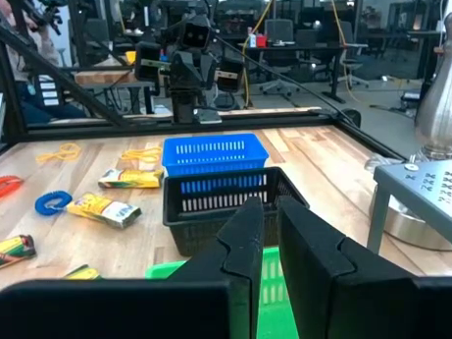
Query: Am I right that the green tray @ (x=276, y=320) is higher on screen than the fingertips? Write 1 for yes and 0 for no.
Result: 0.
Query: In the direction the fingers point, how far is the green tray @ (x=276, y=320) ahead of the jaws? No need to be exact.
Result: Looks like 4 in.
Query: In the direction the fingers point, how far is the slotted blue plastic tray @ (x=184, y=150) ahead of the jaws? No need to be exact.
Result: Looks like 16 in.
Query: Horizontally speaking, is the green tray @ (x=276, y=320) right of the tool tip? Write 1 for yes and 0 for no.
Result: 1
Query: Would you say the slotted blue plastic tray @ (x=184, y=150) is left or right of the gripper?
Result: Left, no doubt.
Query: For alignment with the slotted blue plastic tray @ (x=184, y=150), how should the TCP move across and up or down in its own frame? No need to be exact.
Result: You'd move 4 in to the left and 5 in down.
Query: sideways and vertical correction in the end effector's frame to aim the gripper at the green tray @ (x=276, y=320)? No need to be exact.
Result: To line the gripper up with the green tray @ (x=276, y=320) in its own frame, it should move 1 in to the right and 6 in down.
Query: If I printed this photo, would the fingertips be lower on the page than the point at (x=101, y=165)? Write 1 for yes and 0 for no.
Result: 1.
